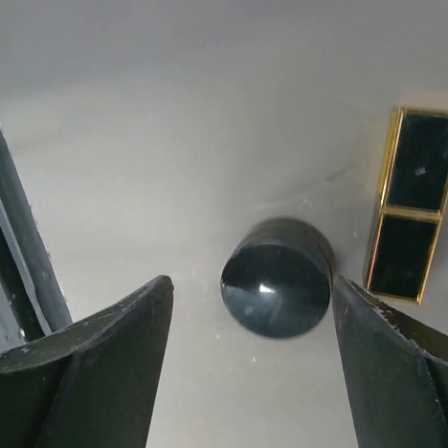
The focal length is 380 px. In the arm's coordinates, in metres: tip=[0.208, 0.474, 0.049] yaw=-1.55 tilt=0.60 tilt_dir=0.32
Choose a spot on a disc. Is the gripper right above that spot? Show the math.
Disc: pixel (276, 292)
Going straight down, the gripper lands at: (253, 281)
Error right in the image: about 0.010 m
Error up in the image: about -0.004 m
Image right, in the arm's axes = (cos(yaw), sin(yaw)) = (cos(-1.55), sin(-1.55)) = (0.021, -1.000)
Image up, in the arm's axes = (-sin(yaw), cos(yaw)) = (1.000, 0.021)
Move = error right * image right + error up * image up = 0.010 * (0.021, -1.000) + (-0.004) * (1.000, 0.021) = (-0.004, -0.010) m
Goal = tip + move = (0.208, 0.474) + (-0.004, -0.010) = (0.204, 0.464) m
Distance to move = sqrt((-0.004)^2 + (-0.010)^2) = 0.011 m
Lined up (within 0.02 m)? 0.011 < 0.02, so yes
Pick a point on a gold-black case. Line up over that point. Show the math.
Gold-black case: pixel (414, 206)
Going straight down, the gripper lands at: (253, 281)
Error right in the image: about 0.060 m
Error up in the image: about 0.033 m
Image right, in the arm's axes = (cos(yaw), sin(yaw)) = (cos(-1.55), sin(-1.55)) = (0.021, -1.000)
Image up, in the arm's axes = (-sin(yaw), cos(yaw)) = (1.000, 0.021)
Move = error right * image right + error up * image up = 0.060 * (0.021, -1.000) + 0.033 * (1.000, 0.021) = (0.034, -0.059) m
Goal = tip + move = (0.208, 0.474) + (0.034, -0.059) = (0.242, 0.415) m
Distance to move = sqrt(0.034^2 + (-0.059)^2) = 0.068 m
Already lined up (within 0.02 m)? 0.068 >= 0.02, so no
